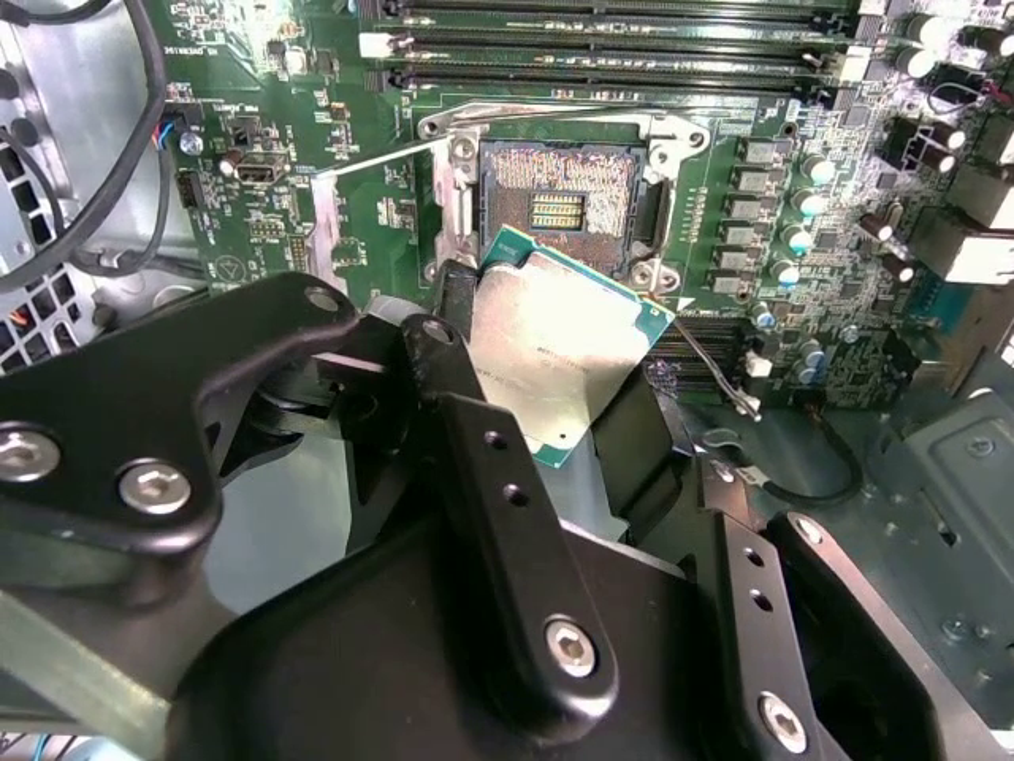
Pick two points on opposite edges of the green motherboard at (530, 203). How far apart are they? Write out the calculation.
Actual size ≈ 28.7 cm
Edge pixels: (184, 203), (959, 203)
Apparent size = 959 - 184 = 775 px
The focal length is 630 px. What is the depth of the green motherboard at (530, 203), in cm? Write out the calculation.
Distance = focal length · actual size / apparent size = 630 · 28.7 / 775 = 23.3 cm
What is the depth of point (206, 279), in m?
0.260
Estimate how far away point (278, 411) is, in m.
0.106
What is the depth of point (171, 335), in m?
0.083
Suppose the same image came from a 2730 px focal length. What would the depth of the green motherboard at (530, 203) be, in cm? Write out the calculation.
Distance = focal length · actual size / apparent size = 2730 · 28.7 / 775 = 101.1 cm
